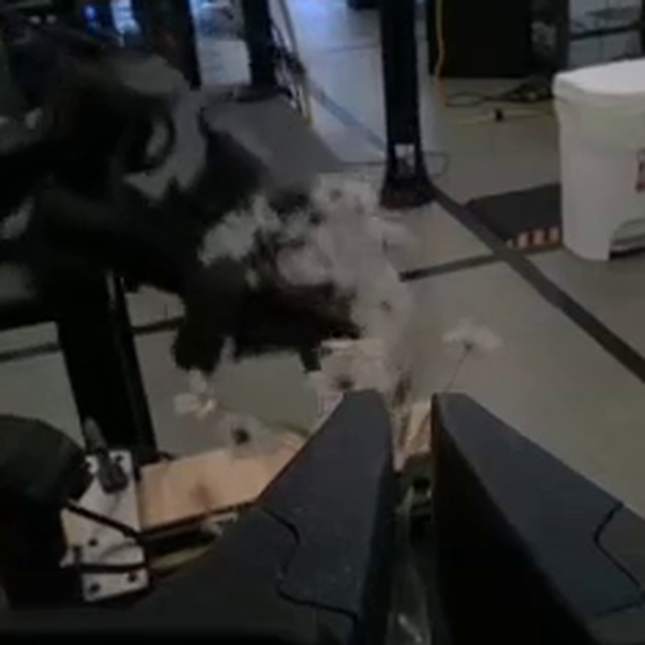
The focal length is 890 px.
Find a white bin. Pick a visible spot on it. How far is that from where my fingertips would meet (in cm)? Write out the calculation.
Where the fingertips would meet: at (415, 427), depth: about 10.9 cm
White bin: at (624, 102), depth: about 274.3 cm
Forward = object depth - fingertip depth = 274.3 - 10.9 = 263.4 cm
Right of the fingertips: about 90.1 cm
Down from the fingertips: about -55.0 cm
Total distance = sqrt(forward^2 + right^2 + down^2) = sqrt(263.4^2 + 90.1^2 + (-55.0)^2) = 283.8 cm
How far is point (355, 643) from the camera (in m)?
0.060
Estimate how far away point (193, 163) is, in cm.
50.8
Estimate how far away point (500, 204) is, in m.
3.521
